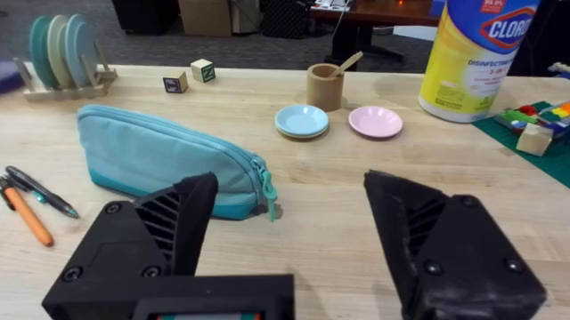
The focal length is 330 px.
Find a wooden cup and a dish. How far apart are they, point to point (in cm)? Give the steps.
Wooden cup: at (323, 85), depth: about 49.7 cm
Dish: at (375, 121), depth: about 49.4 cm
Gap in the image plane: about 9.5 cm
Depth gap = 49.7 - 49.4 = 0.3 cm
Total distance = sqrt(gap in the image plane^2 + depth gap^2) = sqrt(9.5^2 + 0.3^2) = 9.5 cm
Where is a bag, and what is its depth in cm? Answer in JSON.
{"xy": [145, 152], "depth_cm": 34.1}
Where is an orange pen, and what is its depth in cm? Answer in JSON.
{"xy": [16, 204], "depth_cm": 36.5}
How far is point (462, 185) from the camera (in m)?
0.398
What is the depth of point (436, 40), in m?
0.473
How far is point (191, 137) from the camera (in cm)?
32.1
